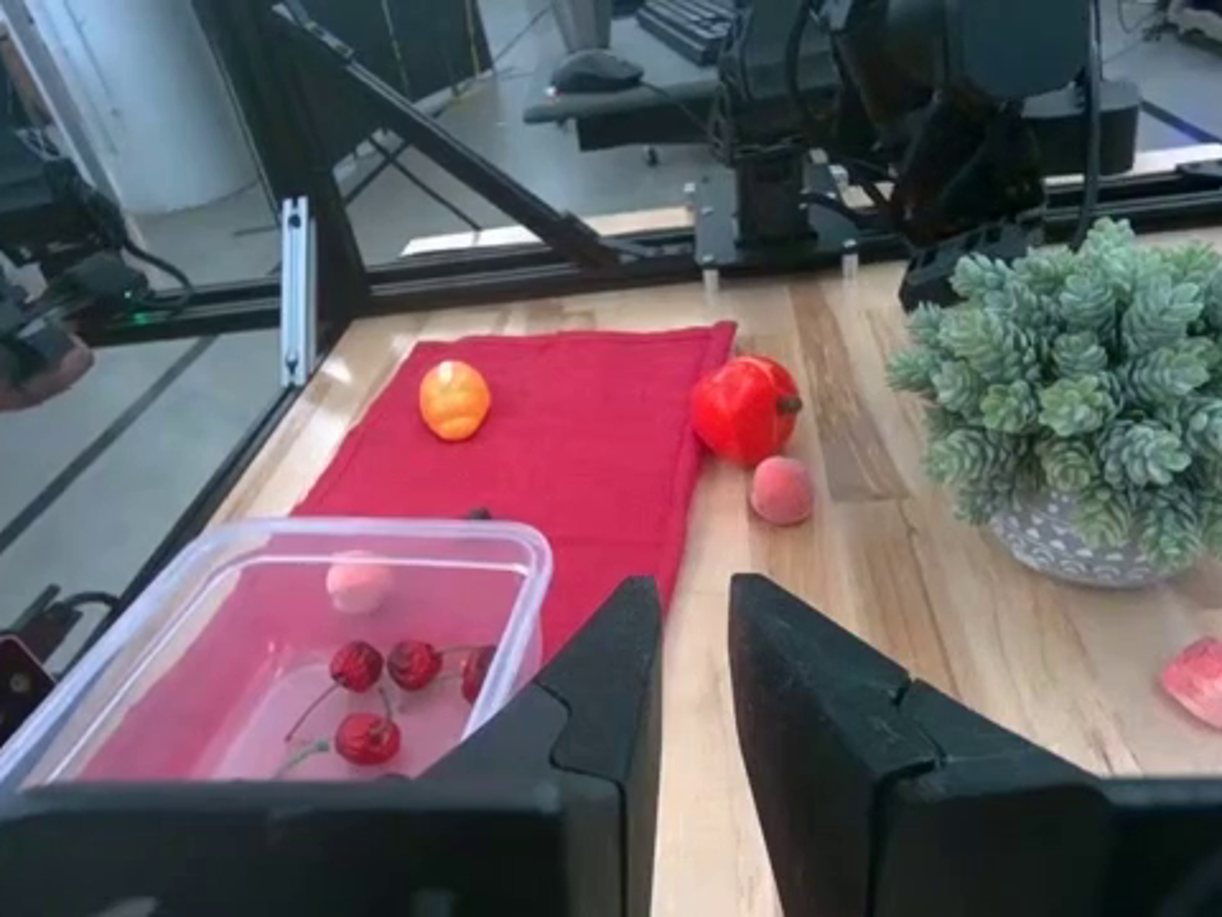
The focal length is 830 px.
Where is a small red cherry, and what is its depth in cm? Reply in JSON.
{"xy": [367, 734], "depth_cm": 32.4}
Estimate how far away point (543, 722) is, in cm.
6.7
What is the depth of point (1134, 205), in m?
0.631
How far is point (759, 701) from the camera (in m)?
0.088
